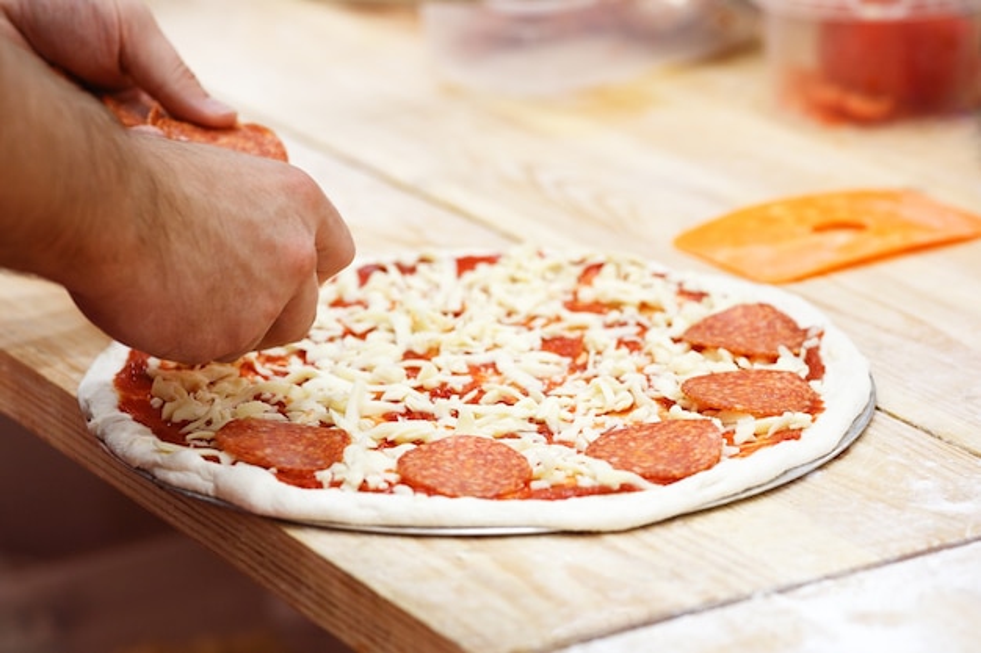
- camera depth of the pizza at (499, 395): 1.063 metres
